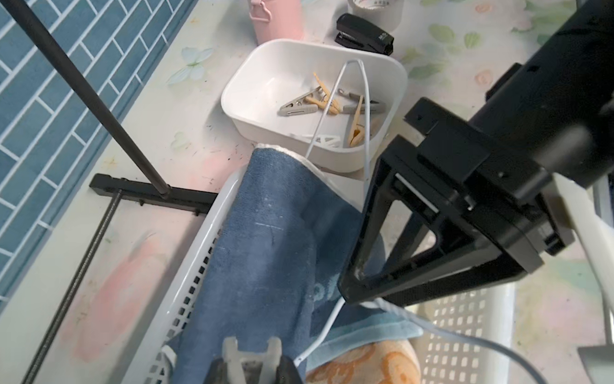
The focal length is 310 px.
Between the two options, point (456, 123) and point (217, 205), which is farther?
point (217, 205)

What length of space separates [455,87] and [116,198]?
0.54 m

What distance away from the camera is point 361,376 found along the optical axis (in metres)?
0.26

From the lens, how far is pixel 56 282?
16.10 inches

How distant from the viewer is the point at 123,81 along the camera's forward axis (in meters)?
0.56

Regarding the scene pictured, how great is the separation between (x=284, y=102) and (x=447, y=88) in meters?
0.24

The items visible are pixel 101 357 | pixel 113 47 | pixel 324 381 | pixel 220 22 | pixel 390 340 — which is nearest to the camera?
pixel 324 381

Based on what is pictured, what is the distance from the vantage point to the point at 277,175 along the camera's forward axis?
311 millimetres

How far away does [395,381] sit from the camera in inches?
10.27

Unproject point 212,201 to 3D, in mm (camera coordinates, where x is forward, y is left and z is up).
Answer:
(421, 136, -13)

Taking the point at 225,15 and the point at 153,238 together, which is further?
the point at 225,15

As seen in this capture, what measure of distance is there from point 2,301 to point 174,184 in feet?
1.03

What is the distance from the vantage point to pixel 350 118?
0.48 metres

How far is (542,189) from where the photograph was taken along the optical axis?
144mm

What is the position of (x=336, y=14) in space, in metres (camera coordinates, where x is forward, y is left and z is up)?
(0.613, -0.050, 0.321)

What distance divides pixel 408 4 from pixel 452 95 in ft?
0.72

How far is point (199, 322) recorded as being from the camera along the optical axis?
272 millimetres

